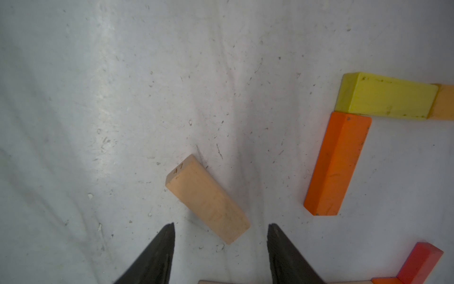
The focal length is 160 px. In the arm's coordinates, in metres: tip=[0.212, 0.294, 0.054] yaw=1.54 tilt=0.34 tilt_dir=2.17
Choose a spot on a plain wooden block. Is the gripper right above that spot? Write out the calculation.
Plain wooden block: pixel (207, 199)
Where the gripper would land: (212, 204)
Error right in the image ≈ -0.003 m
Error up in the image ≈ 0.005 m
Image right, in the arm's axes = (cos(yaw), sin(yaw)) = (cos(1.54), sin(1.54)) = (0.031, 1.000)
Image up, in the arm's axes = (-sin(yaw), cos(yaw)) = (-1.000, 0.031)
Move = error right · image right + error up · image up = -0.003 · (0.031, 1.000) + 0.005 · (-1.000, 0.031) = (-0.005, -0.003) m
Target = tip + move = (0.212, 0.294) + (-0.005, -0.003) = (0.207, 0.291) m
Length of the move = √((-0.005)² + (-0.003)²) = 0.006 m
Lined up (within 0.02 m)? 0.006 < 0.02, so yes
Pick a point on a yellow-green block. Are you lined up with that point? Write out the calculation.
Yellow-green block: pixel (386, 98)
Where the gripper would land: (212, 204)
Error right in the image ≈ 0.145 m
Error up in the image ≈ 0.072 m
Image right, in the arm's axes = (cos(yaw), sin(yaw)) = (cos(1.54), sin(1.54)) = (0.031, 1.000)
Image up, in the arm's axes = (-sin(yaw), cos(yaw)) = (-1.000, 0.031)
Move = error right · image right + error up · image up = 0.145 · (0.031, 1.000) + 0.072 · (-1.000, 0.031) = (-0.068, 0.147) m
Target = tip + move = (0.212, 0.294) + (-0.068, 0.147) = (0.144, 0.441) m
Length of the move = √((-0.068)² + 0.147²) = 0.162 m
Lined up (within 0.02 m)? 0.162 ≥ 0.02, so no
